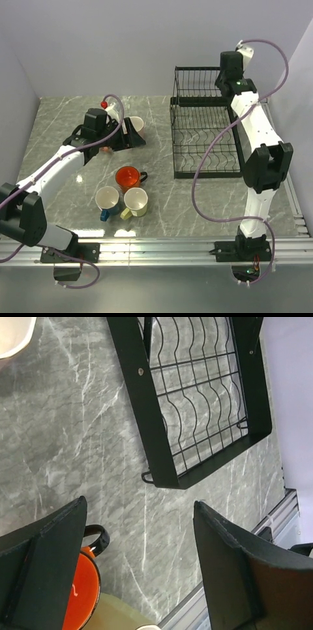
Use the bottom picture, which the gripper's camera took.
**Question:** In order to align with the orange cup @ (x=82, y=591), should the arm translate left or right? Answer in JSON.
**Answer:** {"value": "left"}

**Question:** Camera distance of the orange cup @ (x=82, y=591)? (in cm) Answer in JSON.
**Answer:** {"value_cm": 24.7}

